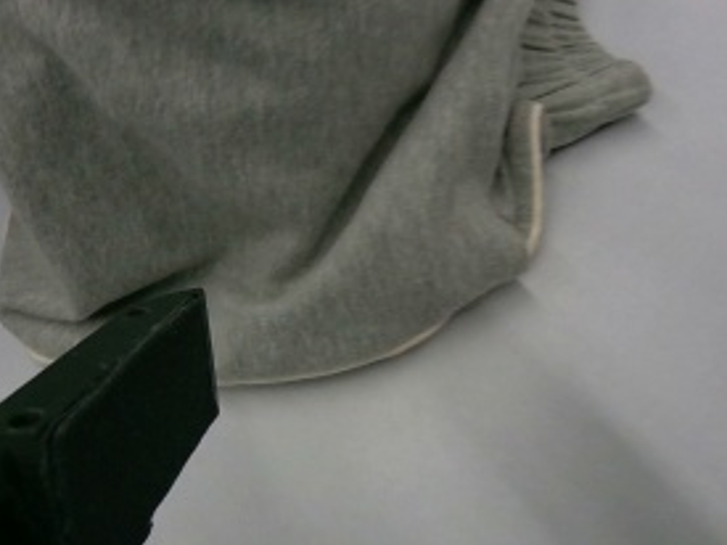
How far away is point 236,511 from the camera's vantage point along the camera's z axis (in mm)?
155

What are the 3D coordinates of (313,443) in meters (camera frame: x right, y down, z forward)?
(-0.013, 0.047, 0.160)

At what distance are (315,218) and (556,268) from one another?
7.3 centimetres

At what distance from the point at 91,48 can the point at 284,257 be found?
2.73 inches

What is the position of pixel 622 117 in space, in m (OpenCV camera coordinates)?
(0.091, -0.054, 0.192)

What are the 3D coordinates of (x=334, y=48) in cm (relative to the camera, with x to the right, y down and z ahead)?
(-0.7, -5.6, 14.4)

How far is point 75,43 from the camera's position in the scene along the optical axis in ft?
0.46

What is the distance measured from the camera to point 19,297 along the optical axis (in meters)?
0.20

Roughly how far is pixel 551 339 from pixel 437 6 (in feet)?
0.32

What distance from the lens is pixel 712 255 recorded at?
0.516 feet

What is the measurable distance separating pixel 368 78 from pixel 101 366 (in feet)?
0.35

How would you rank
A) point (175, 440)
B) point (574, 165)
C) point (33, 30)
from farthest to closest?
point (574, 165) > point (33, 30) > point (175, 440)

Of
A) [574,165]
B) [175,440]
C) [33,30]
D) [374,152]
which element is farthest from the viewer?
[574,165]

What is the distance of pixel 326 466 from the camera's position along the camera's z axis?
156 mm

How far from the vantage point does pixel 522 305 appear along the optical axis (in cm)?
16.5

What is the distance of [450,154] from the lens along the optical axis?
0.509 feet

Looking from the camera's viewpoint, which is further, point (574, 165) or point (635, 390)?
point (574, 165)

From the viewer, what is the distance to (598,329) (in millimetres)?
155

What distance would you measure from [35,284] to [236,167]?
3.65 inches

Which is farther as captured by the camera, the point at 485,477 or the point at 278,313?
the point at 278,313

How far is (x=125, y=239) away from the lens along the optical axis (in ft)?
0.55

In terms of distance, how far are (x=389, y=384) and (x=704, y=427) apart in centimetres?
8.3
